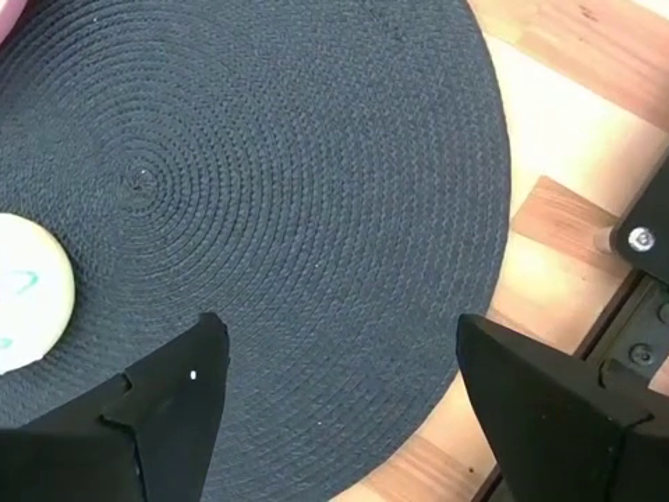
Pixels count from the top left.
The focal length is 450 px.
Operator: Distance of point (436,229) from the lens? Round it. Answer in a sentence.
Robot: I'd say 23 cm.
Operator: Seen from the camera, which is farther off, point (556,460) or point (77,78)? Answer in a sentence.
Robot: Point (77,78) lies farther out.
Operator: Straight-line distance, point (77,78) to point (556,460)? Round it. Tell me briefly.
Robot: roughly 27 cm
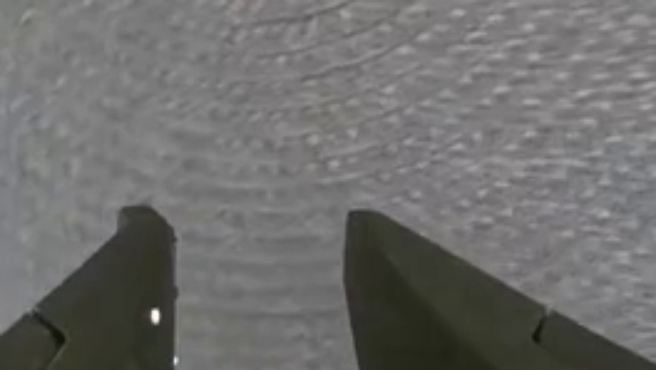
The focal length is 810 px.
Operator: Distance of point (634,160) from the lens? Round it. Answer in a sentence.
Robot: I'd say 16 cm.
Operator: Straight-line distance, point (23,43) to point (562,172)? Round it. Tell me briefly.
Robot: roughly 11 cm
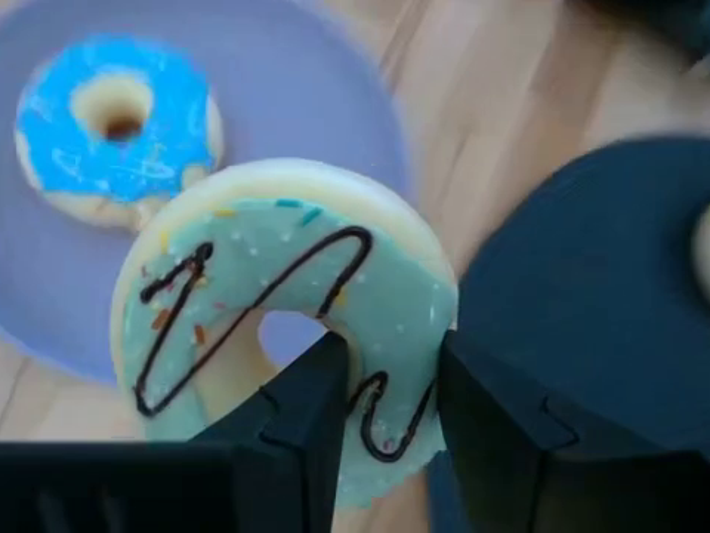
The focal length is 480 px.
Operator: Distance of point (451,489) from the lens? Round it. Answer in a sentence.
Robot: I'd say 21 cm.
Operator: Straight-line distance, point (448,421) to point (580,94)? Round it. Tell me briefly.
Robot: roughly 27 cm
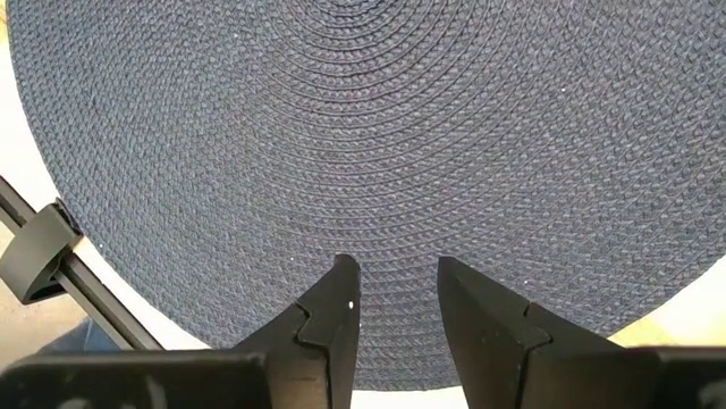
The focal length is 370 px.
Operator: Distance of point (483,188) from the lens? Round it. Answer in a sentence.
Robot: I'd say 16 cm.
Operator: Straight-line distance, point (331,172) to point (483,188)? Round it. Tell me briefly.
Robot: roughly 7 cm
